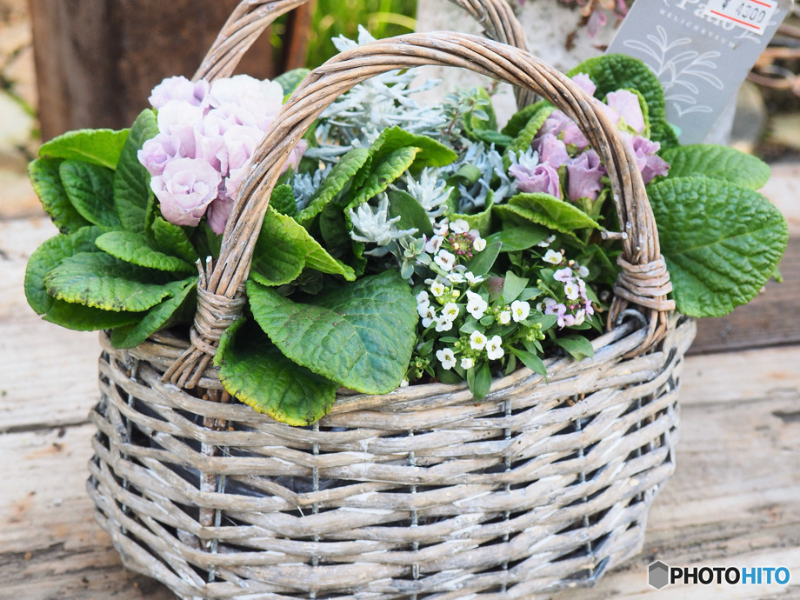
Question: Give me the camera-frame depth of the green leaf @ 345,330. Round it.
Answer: 45 cm

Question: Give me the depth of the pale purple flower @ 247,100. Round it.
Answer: 49 cm

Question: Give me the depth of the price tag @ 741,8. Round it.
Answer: 55 cm

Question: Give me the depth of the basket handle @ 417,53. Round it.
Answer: 44 cm

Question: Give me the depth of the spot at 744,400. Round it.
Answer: 64 cm

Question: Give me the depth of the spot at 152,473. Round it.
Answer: 48 cm

